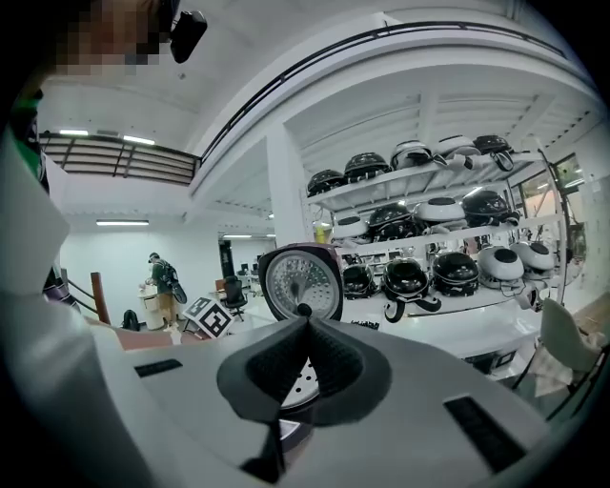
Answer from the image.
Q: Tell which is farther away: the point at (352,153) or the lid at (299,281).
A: the point at (352,153)
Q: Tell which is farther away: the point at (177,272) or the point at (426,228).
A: the point at (177,272)
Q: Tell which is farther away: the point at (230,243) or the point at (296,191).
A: the point at (230,243)
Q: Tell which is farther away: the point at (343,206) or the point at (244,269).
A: the point at (244,269)
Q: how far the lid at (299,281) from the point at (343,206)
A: 125 cm
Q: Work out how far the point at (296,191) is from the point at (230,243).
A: 545 cm
